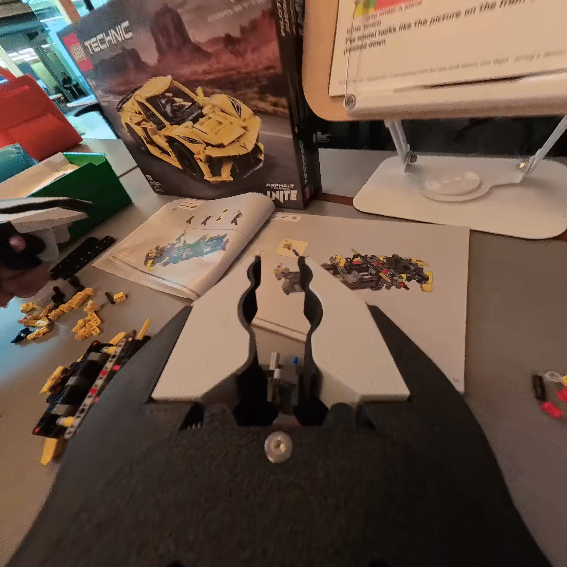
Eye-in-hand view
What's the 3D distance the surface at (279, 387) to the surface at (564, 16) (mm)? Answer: 325mm
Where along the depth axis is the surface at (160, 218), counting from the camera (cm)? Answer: 46.4cm
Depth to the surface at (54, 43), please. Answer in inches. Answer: 167.3in
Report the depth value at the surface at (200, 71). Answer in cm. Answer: 29.3cm
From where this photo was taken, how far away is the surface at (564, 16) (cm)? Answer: 15.4cm
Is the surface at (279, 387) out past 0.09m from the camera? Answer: yes
